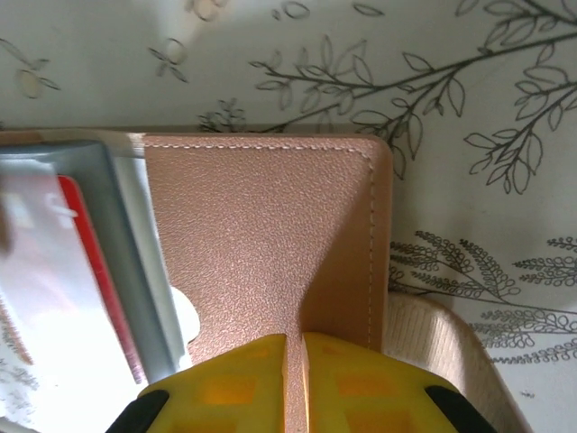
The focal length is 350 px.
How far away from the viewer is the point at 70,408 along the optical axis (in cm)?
18.9

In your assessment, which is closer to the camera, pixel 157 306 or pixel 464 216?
pixel 464 216

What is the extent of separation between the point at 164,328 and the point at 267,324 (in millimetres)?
43

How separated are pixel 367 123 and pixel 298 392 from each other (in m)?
0.076

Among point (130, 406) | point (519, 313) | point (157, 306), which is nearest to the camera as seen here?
point (130, 406)

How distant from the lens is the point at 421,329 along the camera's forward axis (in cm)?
8.5

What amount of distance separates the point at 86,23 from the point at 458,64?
0.086m

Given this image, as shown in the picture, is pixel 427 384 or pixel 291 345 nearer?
pixel 427 384

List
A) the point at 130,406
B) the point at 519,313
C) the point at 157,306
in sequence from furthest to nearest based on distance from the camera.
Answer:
the point at 157,306 > the point at 519,313 > the point at 130,406

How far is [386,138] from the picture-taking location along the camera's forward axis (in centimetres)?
7.3

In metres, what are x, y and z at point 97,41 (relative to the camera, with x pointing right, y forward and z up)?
(-0.048, 0.087, 0.044)

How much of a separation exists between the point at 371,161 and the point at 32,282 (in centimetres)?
11.3

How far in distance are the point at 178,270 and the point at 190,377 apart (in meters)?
0.033

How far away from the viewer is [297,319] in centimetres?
8.8

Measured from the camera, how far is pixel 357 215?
0.073m

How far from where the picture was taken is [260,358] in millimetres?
76

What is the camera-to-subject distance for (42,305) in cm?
11.6

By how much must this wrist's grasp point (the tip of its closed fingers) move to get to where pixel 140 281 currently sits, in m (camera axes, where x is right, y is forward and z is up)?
(-0.047, 0.013, 0.016)

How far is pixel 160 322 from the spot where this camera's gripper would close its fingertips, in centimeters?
4.9

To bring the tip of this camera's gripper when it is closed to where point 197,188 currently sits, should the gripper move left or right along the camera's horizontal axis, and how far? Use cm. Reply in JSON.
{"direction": "left", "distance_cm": 2.3}

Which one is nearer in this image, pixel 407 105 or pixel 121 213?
pixel 407 105

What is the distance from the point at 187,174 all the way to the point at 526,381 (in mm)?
97

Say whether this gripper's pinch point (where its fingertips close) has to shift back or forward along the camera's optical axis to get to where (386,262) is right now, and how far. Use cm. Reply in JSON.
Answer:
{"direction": "back", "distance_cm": 1.8}

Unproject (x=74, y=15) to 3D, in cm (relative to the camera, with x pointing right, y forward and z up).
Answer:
(-5.4, 8.6, 4.9)

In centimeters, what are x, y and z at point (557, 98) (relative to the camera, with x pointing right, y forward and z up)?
(4.6, 6.1, 2.0)

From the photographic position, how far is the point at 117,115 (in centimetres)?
9.4

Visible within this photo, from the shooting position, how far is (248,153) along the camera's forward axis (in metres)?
0.075
